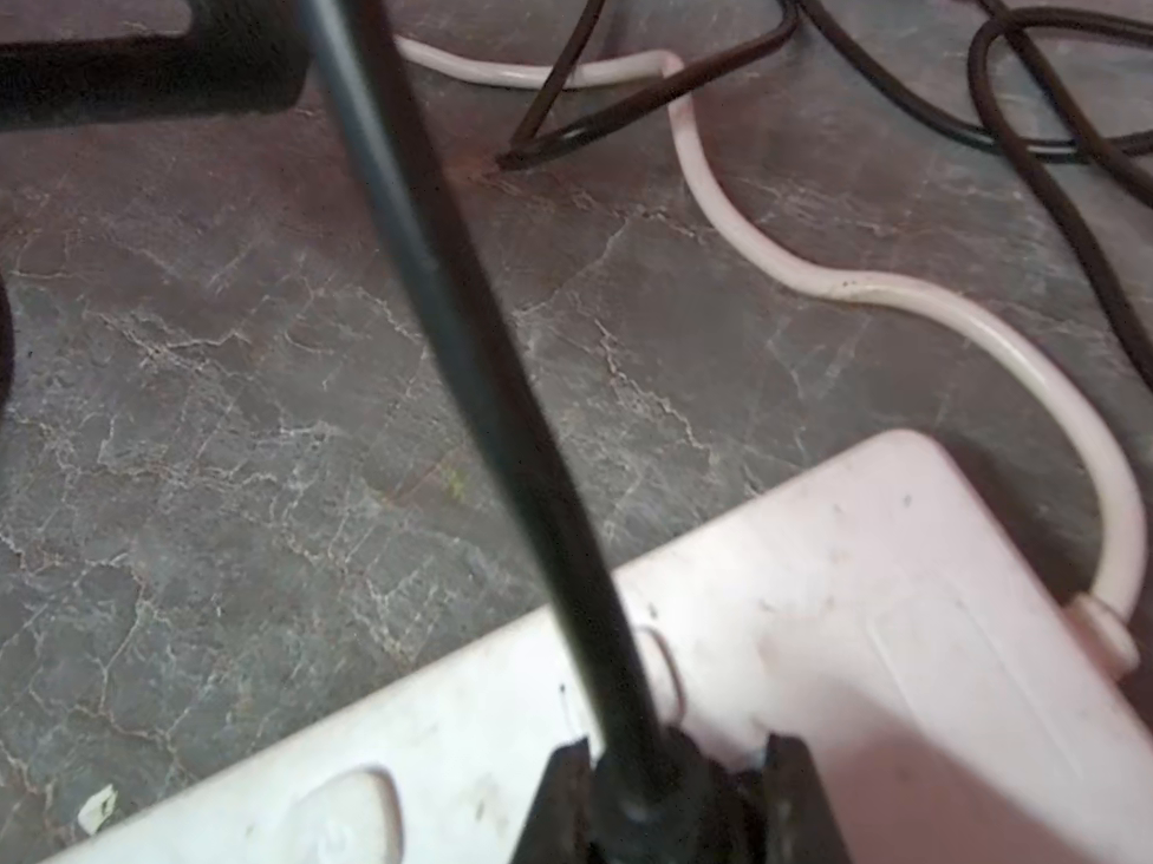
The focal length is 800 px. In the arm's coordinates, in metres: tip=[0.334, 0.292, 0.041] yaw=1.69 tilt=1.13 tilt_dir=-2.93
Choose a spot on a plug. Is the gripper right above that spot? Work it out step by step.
Plug: pixel (655, 813)
Going straight down, the gripper lands at: (694, 800)
Offset right in the image ≈ 0.000 m
Offset up in the image ≈ -0.005 m
Image right, in the arm's axes = (cos(yaw), sin(yaw)) = (cos(1.69), sin(1.69)) = (-0.119, 0.993)
Image up, in the arm's axes = (-sin(yaw), cos(yaw)) = (-0.993, -0.119)
Move = offset right × image right + offset up × image up = 0.000 × (-0.119, 0.993) + (-0.005) × (-0.993, -0.119) = (0.005, 0.001) m
Goal = tip + move = (0.334, 0.292) + (0.005, 0.001) = (0.339, 0.293) m
Distance to move = √(0.005² + 0.001²) = 0.005 m
Lined up (within 0.02 m)? 0.005 < 0.02, so yes
